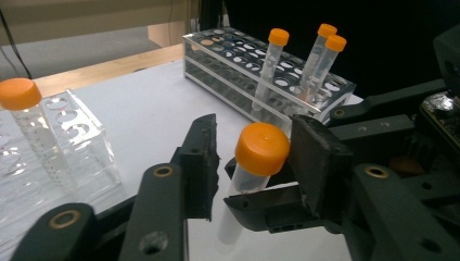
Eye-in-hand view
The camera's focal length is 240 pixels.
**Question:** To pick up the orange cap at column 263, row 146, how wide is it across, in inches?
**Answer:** Maybe 0.8 in.

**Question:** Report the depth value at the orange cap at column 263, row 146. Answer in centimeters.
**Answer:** Looks like 9.4 cm.

